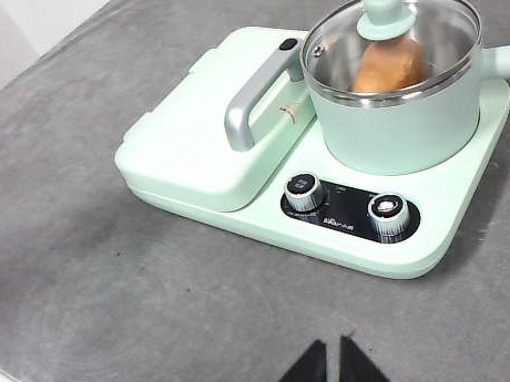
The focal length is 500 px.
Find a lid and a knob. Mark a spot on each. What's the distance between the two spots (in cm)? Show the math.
Lid: at (436, 19), depth ≈ 45.9 cm
Knob: at (303, 191), depth ≈ 44.3 cm
Difference across the image ≈ 19.9 cm
Depth difference = 45.9 − 44.3 = 1.6 cm
Distance = √(difference across the image² + depth difference²) = √(19.9² + 1.6²) = 20.0 cm
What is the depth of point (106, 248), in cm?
56.2
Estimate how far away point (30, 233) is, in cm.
60.8
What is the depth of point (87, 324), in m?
0.500
